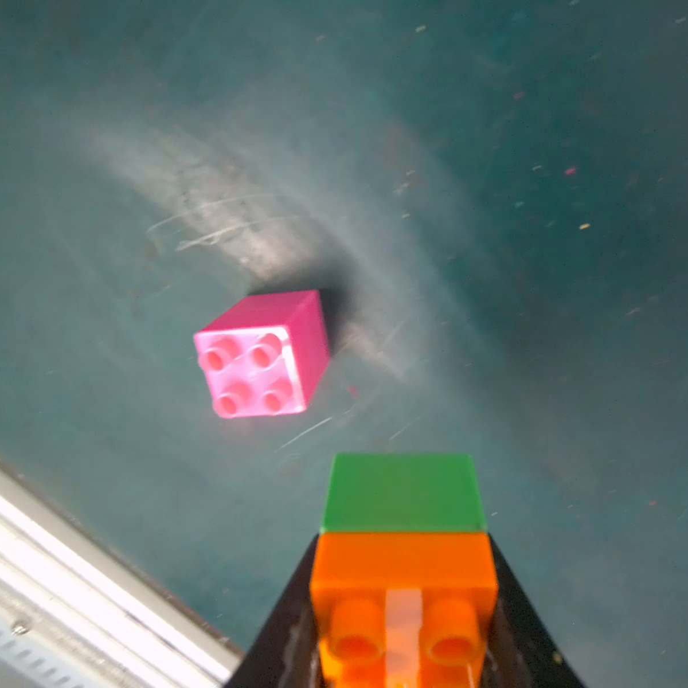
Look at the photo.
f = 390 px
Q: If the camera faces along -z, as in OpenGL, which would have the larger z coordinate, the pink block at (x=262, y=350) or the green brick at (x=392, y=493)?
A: the green brick
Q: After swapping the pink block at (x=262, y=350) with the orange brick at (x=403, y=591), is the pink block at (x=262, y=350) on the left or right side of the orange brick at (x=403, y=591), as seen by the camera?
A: right
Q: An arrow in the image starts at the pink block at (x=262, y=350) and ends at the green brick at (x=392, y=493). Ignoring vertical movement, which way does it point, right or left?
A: right
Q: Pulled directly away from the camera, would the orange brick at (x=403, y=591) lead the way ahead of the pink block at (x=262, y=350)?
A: no
